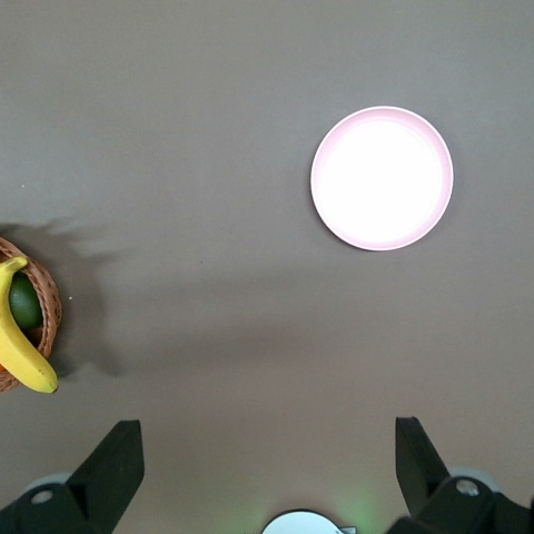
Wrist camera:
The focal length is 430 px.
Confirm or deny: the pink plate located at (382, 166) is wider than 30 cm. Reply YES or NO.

NO

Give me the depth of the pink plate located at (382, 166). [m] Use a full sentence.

The range from the camera to the pink plate located at (382, 166) is 0.603 m.

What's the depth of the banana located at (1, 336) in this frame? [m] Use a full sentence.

In this image, the depth of the banana located at (1, 336) is roughly 0.558 m.

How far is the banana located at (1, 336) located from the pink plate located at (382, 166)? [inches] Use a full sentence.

Between the banana located at (1, 336) and the pink plate located at (382, 166), the distance is 22.0 in.

